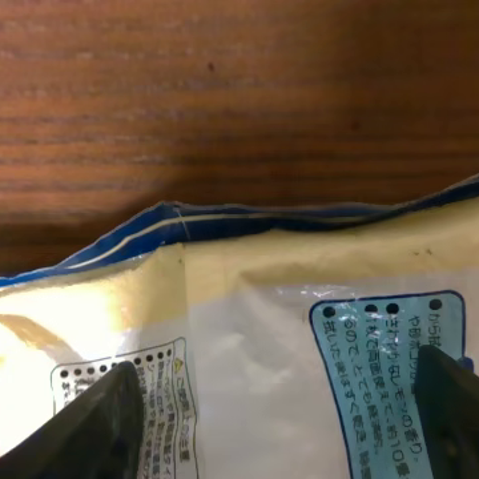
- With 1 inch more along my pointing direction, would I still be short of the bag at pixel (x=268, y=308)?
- No.
